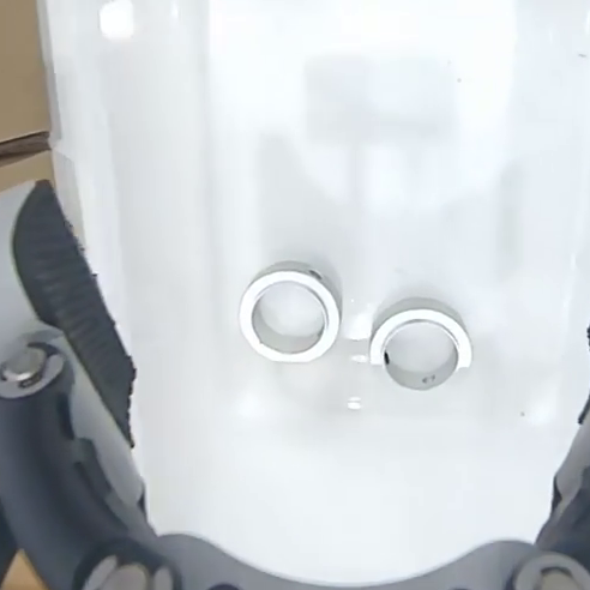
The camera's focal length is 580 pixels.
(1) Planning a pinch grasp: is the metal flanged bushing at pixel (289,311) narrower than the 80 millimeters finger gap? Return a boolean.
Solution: true
